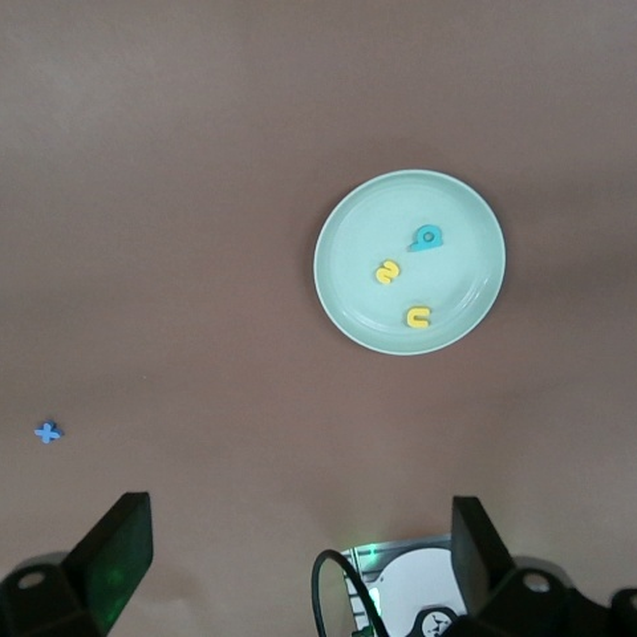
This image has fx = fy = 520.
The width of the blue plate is 196mm.
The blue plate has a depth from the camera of 550mm.
